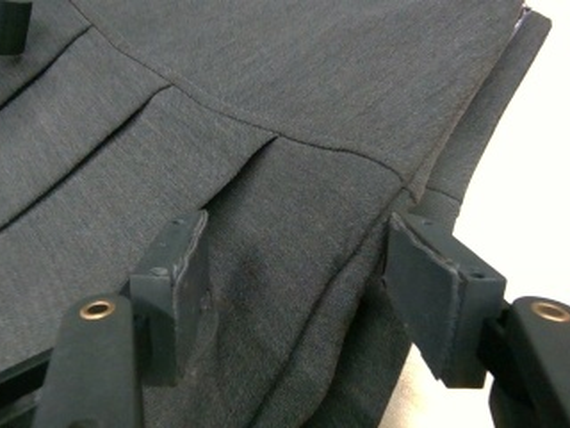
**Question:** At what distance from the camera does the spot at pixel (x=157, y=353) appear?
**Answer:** 0.067 m

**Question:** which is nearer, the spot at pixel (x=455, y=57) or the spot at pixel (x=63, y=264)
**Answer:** the spot at pixel (x=63, y=264)

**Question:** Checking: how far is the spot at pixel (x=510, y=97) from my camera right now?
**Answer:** 0.149 m

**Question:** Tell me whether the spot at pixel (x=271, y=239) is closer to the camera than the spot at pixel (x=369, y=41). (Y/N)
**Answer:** Y

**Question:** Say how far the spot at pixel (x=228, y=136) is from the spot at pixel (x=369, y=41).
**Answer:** 0.068 m

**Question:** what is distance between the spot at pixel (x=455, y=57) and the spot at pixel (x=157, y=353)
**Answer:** 0.125 m

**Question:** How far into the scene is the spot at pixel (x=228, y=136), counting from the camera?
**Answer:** 0.121 m

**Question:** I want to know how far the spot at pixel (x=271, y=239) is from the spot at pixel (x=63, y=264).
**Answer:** 0.058 m

